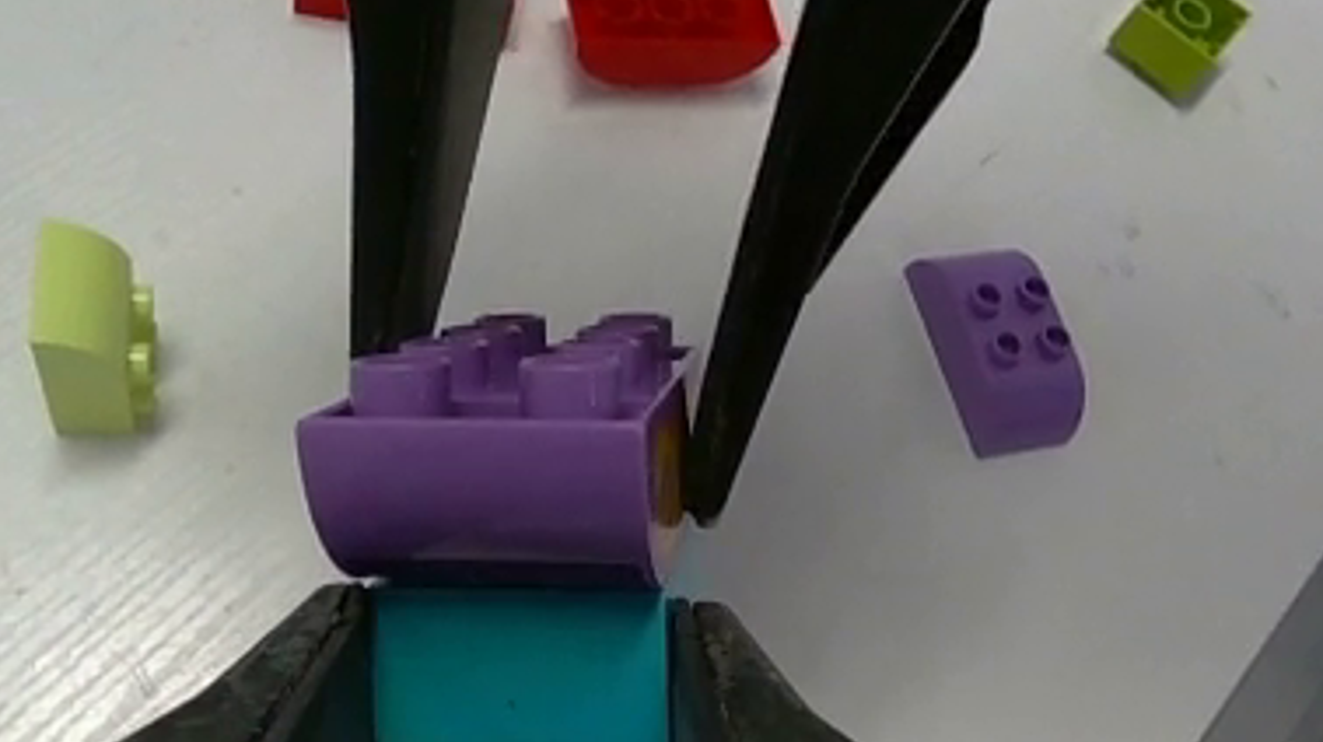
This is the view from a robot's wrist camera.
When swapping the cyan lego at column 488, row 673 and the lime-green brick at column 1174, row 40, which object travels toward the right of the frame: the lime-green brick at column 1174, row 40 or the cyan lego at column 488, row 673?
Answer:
the cyan lego
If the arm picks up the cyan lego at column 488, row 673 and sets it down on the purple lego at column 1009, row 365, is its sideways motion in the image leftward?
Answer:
no
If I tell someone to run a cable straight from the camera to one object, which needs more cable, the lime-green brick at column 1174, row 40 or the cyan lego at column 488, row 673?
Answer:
the lime-green brick
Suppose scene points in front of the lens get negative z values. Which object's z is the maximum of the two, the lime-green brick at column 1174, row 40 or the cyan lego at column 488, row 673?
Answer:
the cyan lego
